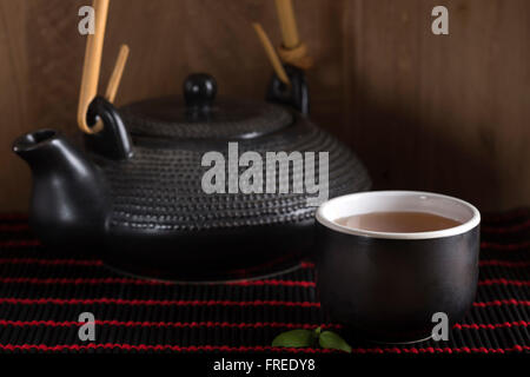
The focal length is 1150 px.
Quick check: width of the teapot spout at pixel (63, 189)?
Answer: 3.9 centimetres
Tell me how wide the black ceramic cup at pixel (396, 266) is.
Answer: 7.4 centimetres
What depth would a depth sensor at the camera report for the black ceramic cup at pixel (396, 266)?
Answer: 52.2 centimetres
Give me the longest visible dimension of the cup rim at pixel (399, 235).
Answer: 7.7 centimetres
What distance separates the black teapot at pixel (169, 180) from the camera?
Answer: 60.1 centimetres
